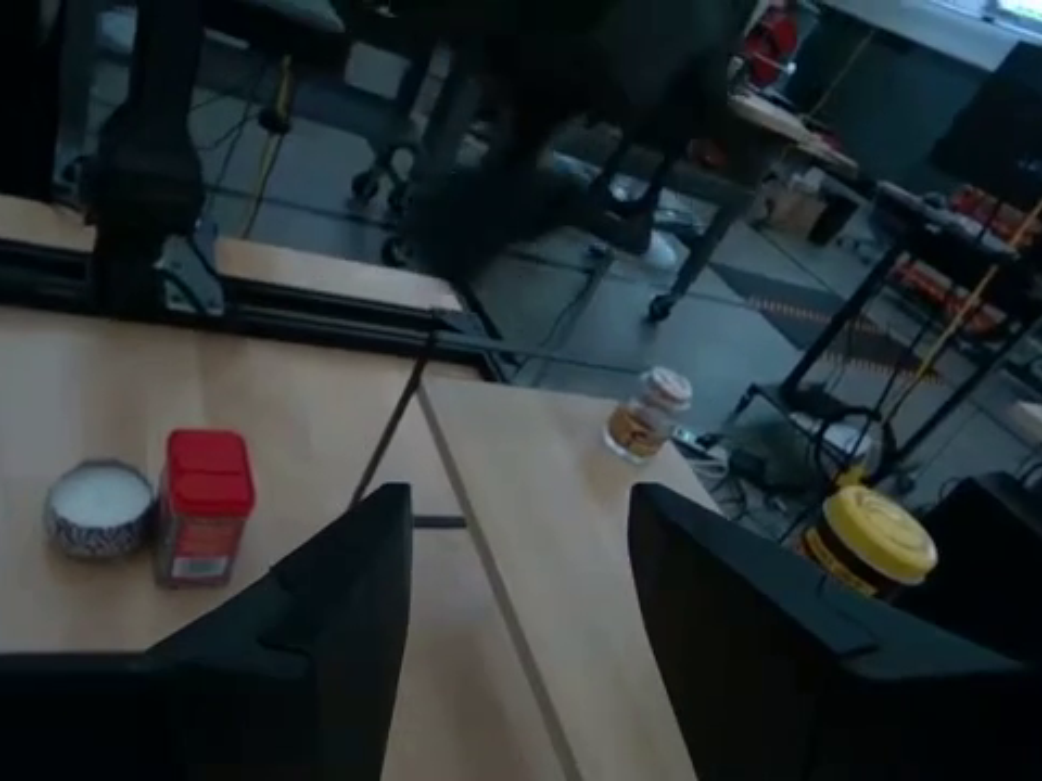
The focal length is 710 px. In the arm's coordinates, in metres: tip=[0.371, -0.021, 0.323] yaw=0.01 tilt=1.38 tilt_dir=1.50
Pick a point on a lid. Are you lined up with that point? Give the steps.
Lid: at (880, 532)
Going straight down, the gripper lands: below the picture
Error right in the picture: about 0.218 m
Error up in the picture: about 0.148 m
Picture right, in the arm's axes = (cos(yaw), sin(yaw)) = (cos(0.01), sin(0.01)) = (1.000, 0.010)
Picture up, in the arm's axes = (-sin(yaw), cos(yaw)) = (-0.010, 1.000)
Move = error right * picture right + error up * picture up = 0.218 * (1.000, 0.010) + 0.148 * (-0.010, 1.000) = (0.217, 0.150) m
New position = tip + move = (0.371, -0.021) + (0.217, 0.150) = (0.588, 0.129) m
Distance to move = sqrt(0.217^2 + 0.150^2) = 0.264 m
Lined up (within 0.02 m)? 0.264 >= 0.02, so no
